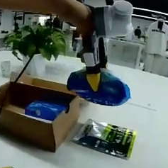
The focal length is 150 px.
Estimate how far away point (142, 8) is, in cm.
521.3
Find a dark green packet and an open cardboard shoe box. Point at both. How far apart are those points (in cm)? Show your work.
Dark green packet: pixel (106, 137), depth ≈ 41.2 cm
Open cardboard shoe box: pixel (25, 126), depth ≈ 33.6 cm
Difference in the image plane ≈ 20.4 cm
Depth difference = 41.2 − 33.6 = 7.6 cm
Straight-line distance = √(difference in the image plane² + depth difference²) = √(20.4² + 7.6²) = 21.8 cm
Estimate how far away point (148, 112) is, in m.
0.573
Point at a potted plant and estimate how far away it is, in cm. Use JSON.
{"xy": [35, 42], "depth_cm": 68.5}
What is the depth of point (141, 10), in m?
5.247
